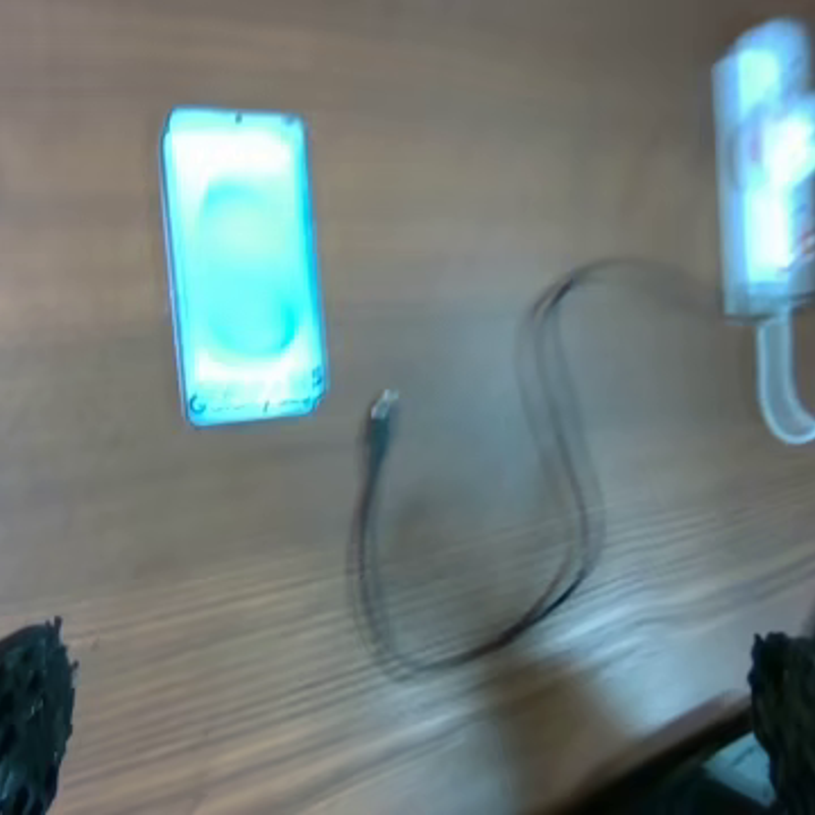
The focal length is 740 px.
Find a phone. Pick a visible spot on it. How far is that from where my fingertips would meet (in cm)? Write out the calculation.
Where the fingertips would meet: at (420, 669), depth ≈ 9.5 cm
Phone: at (236, 168), depth ≈ 36.3 cm
Ahead = object depth - fingertip depth = 36.3 - 9.5 = 26.8 cm
Right of the fingertips ≈ -9.4 cm
Down from the fingertips ≈ -15.3 cm
Straight-line distance = √(ahead² + right² + down²) = √(26.8² + (-9.4)² + (-15.3)²) = 32.3 cm
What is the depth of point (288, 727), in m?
0.393
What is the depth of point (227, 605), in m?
0.374
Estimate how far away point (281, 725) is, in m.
0.392
